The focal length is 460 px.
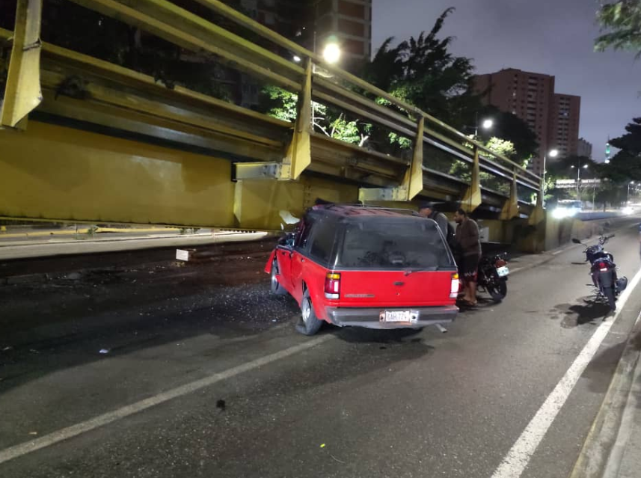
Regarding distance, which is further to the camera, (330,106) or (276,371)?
(330,106)

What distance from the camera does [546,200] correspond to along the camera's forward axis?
2163 centimetres

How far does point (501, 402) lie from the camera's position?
4123mm

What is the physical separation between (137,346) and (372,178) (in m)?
4.95

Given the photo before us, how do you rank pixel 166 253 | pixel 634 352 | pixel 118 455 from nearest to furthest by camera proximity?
pixel 118 455, pixel 634 352, pixel 166 253

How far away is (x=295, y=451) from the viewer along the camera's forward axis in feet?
10.6

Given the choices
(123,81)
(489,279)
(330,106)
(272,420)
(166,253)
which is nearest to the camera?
(272,420)

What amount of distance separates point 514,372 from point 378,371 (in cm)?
148

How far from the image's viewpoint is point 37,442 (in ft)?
10.8

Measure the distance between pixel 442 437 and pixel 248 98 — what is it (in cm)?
3538

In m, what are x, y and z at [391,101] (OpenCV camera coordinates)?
(1.19, -2.30, 7.63)

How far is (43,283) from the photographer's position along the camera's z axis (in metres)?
9.22

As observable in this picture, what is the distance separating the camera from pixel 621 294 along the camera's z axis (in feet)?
29.7

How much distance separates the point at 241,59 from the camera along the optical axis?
518cm

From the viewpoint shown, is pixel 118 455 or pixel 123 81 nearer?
pixel 118 455

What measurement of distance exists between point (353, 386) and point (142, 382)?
6.68 ft

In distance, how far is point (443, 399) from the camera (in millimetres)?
4161

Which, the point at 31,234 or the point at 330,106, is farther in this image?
the point at 31,234

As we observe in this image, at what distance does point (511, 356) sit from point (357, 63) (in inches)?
894

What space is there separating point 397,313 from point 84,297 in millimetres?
5851

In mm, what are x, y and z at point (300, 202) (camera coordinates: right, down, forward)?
(-331, -603, 7514)

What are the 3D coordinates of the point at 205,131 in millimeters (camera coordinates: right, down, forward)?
(-1348, -1261, 5372)

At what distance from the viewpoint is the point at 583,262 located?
13.6m
